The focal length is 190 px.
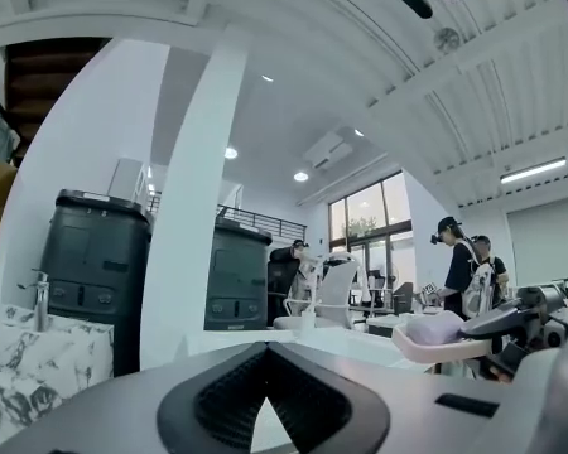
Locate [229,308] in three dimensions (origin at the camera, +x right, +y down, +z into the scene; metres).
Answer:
(-0.290, 0.435, 0.926)

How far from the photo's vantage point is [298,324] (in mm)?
1185

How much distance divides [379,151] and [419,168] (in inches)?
132.87

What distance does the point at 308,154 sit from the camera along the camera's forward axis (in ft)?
20.430

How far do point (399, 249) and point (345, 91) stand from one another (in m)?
4.933

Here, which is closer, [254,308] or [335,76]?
[254,308]

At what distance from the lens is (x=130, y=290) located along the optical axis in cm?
70.7

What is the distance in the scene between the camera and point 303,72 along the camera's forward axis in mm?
1510

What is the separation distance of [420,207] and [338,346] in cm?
546.1

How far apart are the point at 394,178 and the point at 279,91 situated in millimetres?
4369

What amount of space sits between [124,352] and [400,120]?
3247mm

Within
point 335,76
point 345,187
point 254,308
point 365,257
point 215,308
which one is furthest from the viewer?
point 345,187

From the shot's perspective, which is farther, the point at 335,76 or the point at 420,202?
the point at 420,202

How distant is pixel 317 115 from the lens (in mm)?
4938

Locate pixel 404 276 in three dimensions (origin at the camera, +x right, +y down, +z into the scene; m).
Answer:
(3.425, 1.331, 4.848)

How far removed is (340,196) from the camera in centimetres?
775.8

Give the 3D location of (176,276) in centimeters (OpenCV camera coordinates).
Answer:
(-36.1, 16.4, 56.0)

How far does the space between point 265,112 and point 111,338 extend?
18.626 ft

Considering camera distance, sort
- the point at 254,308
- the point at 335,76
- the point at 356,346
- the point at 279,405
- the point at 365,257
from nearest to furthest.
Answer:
the point at 279,405 → the point at 356,346 → the point at 254,308 → the point at 335,76 → the point at 365,257

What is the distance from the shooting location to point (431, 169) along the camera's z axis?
288.0 cm

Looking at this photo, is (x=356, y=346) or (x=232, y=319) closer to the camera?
(x=356, y=346)

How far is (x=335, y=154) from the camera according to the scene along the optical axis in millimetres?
6136

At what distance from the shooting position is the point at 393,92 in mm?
1723
